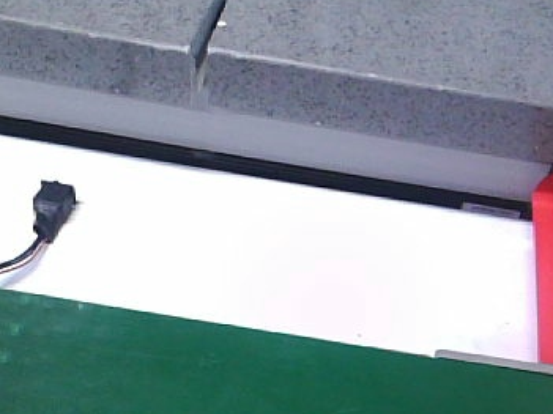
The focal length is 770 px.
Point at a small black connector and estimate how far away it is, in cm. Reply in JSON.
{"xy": [54, 202], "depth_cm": 47.5}
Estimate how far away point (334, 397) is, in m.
0.337
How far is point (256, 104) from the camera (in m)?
0.467
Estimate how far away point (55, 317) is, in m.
0.350
